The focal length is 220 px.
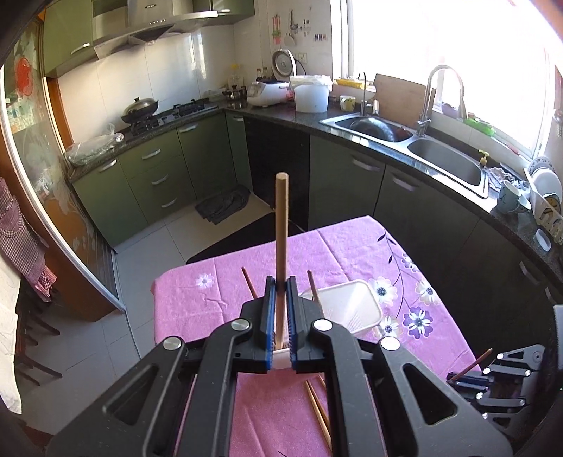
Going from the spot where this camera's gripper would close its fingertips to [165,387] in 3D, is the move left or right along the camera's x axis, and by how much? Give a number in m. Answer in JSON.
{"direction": "left", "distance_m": 0.033}

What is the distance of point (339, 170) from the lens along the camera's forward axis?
3.010 feet

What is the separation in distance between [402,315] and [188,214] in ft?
5.822

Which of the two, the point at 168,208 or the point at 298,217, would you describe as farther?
the point at 168,208

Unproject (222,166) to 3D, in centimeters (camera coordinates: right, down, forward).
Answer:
(-47.9, -54.1, 172.9)

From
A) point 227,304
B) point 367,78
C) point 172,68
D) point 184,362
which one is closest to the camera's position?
point 184,362

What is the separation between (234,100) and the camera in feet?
5.213

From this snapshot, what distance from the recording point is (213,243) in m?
1.518

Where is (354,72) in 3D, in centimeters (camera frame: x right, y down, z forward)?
(52.6, -111.1, 116.0)

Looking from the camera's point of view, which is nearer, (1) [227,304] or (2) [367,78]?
(1) [227,304]

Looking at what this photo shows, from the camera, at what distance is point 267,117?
1096 millimetres

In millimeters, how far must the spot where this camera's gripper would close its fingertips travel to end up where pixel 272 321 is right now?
45

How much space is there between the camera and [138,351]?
2.998 ft

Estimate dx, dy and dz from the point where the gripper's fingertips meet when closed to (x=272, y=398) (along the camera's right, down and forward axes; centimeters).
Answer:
(-1.1, 23.6, 14.2)

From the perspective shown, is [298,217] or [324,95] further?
[298,217]

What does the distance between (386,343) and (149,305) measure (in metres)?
1.458

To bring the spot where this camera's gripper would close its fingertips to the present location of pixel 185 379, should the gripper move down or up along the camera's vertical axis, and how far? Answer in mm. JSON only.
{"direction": "down", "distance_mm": 19}

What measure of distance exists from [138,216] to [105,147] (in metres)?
0.620

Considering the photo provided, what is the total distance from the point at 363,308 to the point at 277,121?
1.066 meters

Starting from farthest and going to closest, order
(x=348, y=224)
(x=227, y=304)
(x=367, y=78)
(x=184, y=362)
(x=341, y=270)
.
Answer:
(x=367, y=78) → (x=348, y=224) → (x=341, y=270) → (x=227, y=304) → (x=184, y=362)

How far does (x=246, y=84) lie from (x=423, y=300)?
2149 mm

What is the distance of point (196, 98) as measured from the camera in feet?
5.499

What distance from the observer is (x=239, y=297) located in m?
0.416

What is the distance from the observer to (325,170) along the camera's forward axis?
0.988 m

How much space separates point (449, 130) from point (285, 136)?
92.5 centimetres

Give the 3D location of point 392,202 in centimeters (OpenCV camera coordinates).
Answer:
(44.3, -10.9, 76.7)

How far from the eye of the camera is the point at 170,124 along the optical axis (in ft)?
4.112
